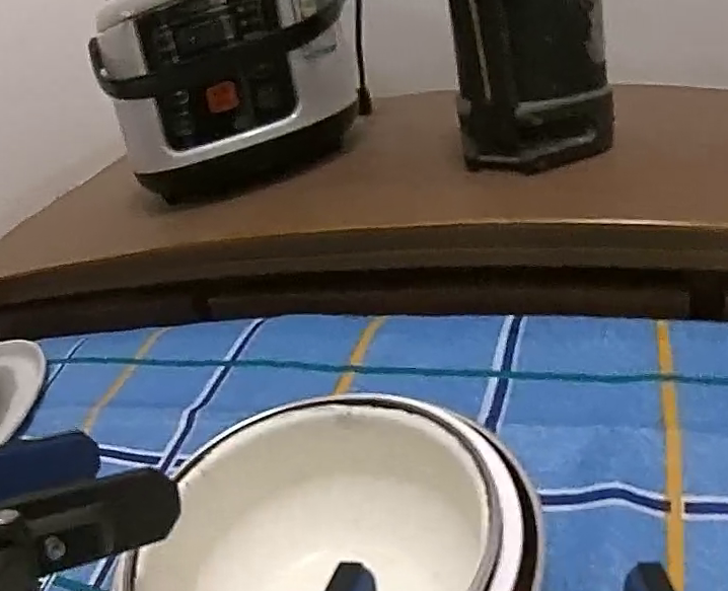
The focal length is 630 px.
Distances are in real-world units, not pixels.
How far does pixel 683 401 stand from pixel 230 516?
0.192 m

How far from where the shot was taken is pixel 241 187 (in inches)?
19.67

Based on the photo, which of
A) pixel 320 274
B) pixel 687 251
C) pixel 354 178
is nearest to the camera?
pixel 687 251

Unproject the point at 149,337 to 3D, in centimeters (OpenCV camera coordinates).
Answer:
(-14.8, 2.3, 40.8)

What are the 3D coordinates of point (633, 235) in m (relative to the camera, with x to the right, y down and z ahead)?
(0.141, -0.036, 0.308)

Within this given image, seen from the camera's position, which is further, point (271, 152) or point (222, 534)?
point (271, 152)

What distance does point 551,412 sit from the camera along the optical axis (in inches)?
10.06

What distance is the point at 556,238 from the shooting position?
327 mm

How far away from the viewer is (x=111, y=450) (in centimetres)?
31.1

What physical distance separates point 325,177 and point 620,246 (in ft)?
0.776

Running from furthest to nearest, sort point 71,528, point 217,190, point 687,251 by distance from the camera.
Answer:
point 217,190
point 687,251
point 71,528

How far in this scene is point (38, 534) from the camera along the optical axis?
0.111 meters

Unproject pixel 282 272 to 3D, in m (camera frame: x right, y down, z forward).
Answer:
(-0.054, -0.016, 0.404)

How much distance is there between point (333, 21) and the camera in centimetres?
45.6

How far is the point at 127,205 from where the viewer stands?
22.47 inches

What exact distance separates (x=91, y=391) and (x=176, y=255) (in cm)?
11.1

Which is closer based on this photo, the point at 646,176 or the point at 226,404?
the point at 226,404

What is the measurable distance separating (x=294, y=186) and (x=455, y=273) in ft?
0.562

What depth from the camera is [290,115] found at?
46.6 cm

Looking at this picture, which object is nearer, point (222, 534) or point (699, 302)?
point (222, 534)

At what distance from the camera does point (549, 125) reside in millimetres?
386

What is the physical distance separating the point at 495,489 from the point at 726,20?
63.1 centimetres

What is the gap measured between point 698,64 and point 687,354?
47.0 cm
